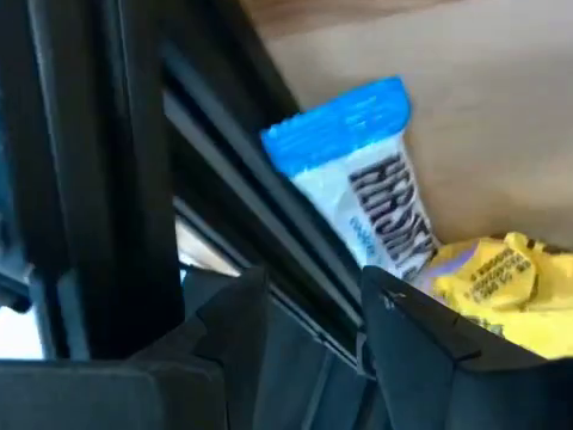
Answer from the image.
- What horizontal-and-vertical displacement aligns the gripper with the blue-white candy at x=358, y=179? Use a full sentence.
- To center the blue-white candy at x=358, y=179 on the tool axis, the gripper moves 1 centimetre right and 3 centimetres up.
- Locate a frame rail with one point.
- x=245, y=197
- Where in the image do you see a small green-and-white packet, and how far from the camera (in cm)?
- There isn't a small green-and-white packet in this view.
